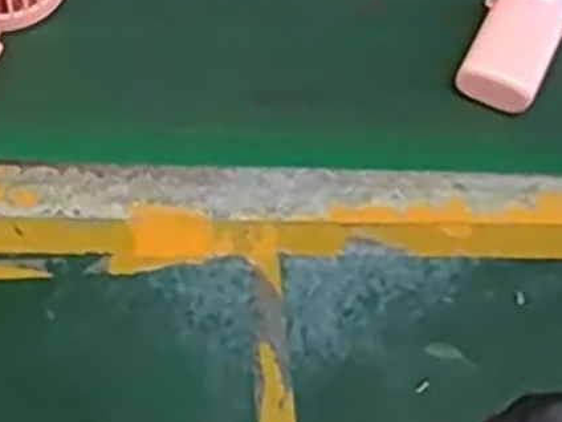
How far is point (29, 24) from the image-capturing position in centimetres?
59.4

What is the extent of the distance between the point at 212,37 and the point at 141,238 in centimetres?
15.1

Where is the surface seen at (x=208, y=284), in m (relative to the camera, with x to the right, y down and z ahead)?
(-0.037, 0.037, 0.506)

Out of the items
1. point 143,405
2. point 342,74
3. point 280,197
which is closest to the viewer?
point 143,405

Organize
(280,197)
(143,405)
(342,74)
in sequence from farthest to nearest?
(342,74) > (280,197) > (143,405)

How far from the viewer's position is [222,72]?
59.0 centimetres

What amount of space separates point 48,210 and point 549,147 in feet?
0.95

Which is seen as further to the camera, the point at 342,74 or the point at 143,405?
the point at 342,74

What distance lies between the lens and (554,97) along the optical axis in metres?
0.62

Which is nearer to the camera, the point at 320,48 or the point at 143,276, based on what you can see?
the point at 143,276

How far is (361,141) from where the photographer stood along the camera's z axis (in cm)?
58.2

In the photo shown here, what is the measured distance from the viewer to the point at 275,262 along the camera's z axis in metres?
0.52

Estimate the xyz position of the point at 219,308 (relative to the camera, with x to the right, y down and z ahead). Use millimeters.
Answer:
(-31, 49, 499)

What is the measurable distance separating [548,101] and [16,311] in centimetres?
33.9

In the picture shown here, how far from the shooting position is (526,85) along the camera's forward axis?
604mm

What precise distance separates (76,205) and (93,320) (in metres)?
0.07

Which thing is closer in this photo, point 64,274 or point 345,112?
point 64,274

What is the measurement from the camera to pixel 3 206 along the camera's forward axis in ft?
1.69

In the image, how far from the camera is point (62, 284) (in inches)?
19.36

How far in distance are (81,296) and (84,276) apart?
1.1cm

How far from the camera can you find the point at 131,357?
1.560 ft

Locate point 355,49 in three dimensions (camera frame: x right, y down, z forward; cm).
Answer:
(4.4, -9.7, 61.4)

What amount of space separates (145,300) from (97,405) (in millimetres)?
62
